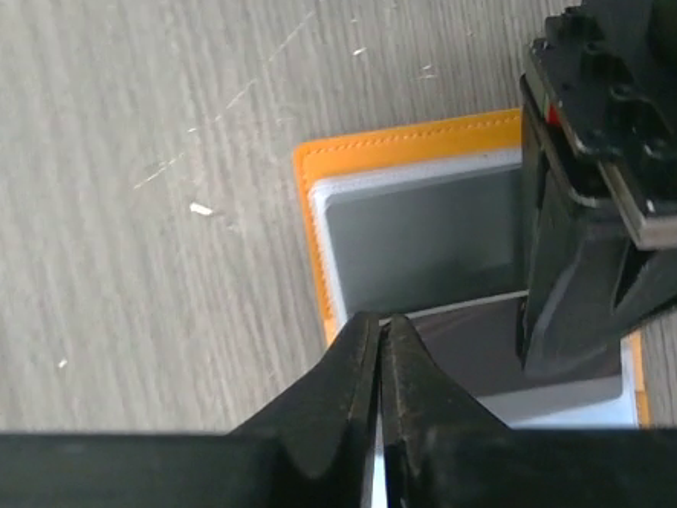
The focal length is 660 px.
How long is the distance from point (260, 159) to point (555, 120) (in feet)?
0.328

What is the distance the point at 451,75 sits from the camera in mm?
208

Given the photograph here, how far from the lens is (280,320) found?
0.224m

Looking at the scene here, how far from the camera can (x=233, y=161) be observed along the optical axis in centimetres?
21.7

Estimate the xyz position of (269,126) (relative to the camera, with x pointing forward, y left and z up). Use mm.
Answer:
(215, 22, 41)

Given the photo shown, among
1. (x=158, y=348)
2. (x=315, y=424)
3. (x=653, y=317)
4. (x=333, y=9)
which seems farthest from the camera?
(x=158, y=348)

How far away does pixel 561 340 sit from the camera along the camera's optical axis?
0.610 feet

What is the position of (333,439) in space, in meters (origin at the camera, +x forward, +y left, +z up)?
(0.079, 0.000, -0.022)

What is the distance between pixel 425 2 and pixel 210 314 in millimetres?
123

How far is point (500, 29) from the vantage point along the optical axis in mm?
205

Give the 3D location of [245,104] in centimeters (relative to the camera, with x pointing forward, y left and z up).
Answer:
(21.4, 2.9, 4.8)

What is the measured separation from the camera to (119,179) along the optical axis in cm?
22.1

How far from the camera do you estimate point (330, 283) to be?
0.207 metres

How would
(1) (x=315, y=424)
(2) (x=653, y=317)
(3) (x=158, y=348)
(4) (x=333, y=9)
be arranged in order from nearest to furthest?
1. (1) (x=315, y=424)
2. (2) (x=653, y=317)
3. (4) (x=333, y=9)
4. (3) (x=158, y=348)

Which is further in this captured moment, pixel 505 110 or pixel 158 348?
pixel 158 348

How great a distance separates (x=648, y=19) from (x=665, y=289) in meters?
0.070

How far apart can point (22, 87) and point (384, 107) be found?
11.6cm

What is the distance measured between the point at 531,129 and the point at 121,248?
137 millimetres

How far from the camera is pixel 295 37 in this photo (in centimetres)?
21.0

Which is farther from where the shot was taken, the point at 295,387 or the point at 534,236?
the point at 534,236

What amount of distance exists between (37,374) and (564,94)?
0.193 metres

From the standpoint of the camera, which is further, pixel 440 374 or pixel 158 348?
pixel 158 348

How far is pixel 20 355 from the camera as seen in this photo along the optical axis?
0.761ft
